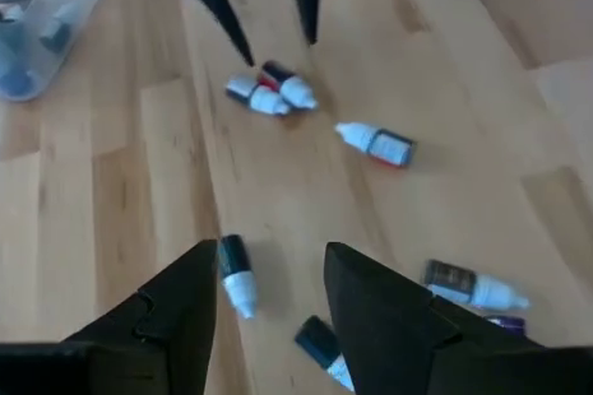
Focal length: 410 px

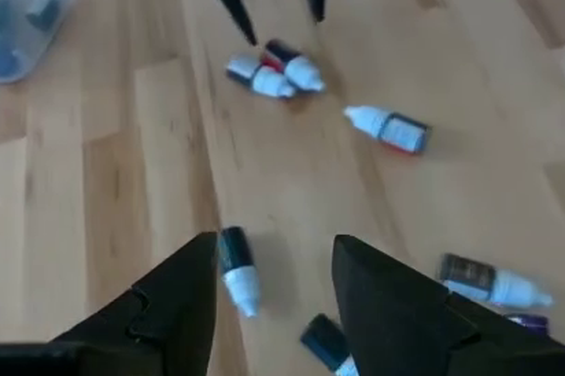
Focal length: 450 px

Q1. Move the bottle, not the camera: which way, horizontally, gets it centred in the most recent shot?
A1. Left.

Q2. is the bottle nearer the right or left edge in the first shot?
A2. Right.

